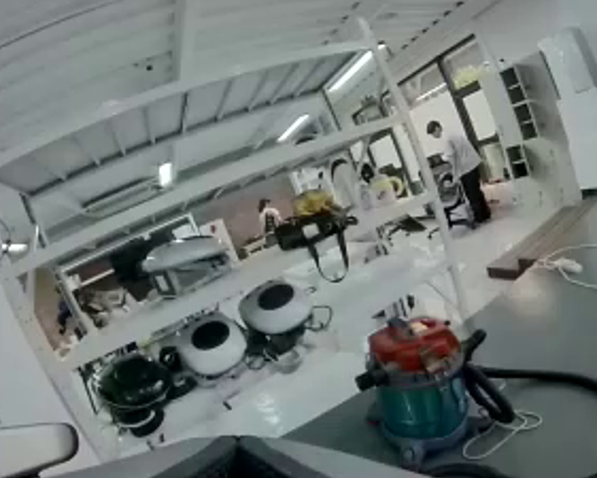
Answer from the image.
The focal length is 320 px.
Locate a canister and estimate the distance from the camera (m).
x=423, y=383, 0.90m
